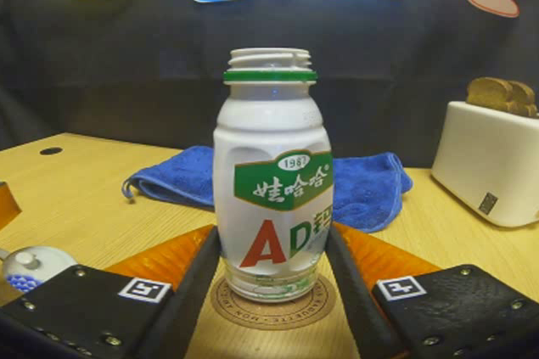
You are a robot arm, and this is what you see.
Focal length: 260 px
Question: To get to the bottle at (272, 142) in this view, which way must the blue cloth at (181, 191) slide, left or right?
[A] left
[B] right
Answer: B

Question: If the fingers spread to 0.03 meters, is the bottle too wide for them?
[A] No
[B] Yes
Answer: B

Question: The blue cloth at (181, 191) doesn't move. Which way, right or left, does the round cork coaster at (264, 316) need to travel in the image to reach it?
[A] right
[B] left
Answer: B

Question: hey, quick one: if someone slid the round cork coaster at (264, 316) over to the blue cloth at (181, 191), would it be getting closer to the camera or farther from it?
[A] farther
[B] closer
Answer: A

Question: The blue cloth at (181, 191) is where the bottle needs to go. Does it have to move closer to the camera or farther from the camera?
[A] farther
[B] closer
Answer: A

